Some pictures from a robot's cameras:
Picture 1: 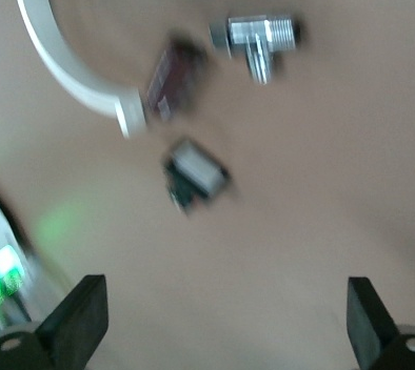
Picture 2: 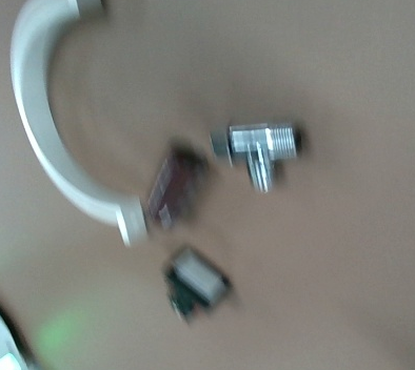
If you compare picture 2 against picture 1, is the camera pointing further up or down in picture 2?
Up.

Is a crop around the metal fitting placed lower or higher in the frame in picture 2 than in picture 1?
Lower.

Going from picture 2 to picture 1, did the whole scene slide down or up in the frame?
Up.

